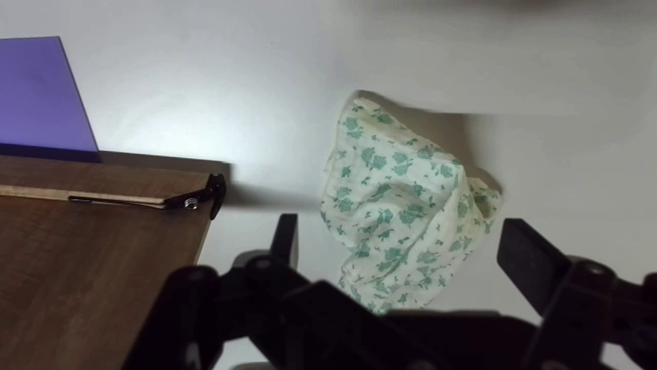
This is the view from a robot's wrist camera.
Tell me how far it is between the spot at pixel column 85, row 87 and the spot at pixel column 79, row 262. Report lengths in m. Digits only.
0.157
Hey, which is nearer the camera, the spot at pixel column 3, row 281 or the spot at pixel column 85, row 87?
spot at pixel column 3, row 281
What's the distance from my viewpoint to the spot at pixel column 368, row 113? Report lengths in m. Digits only.
0.326
